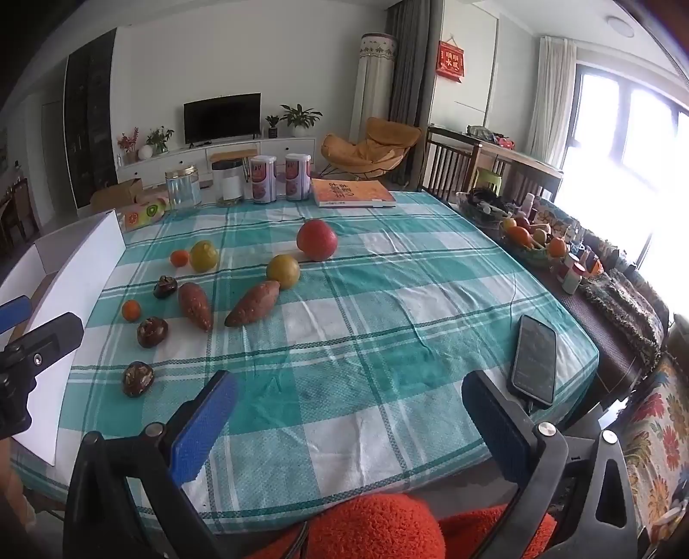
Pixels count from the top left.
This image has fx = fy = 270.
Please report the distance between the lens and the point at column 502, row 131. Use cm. 226.1 centimeters
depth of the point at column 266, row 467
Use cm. 18.9 centimeters
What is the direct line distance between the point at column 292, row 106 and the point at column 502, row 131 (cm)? 241.2 centimeters
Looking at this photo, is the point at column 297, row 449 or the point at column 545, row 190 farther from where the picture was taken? the point at column 545, row 190
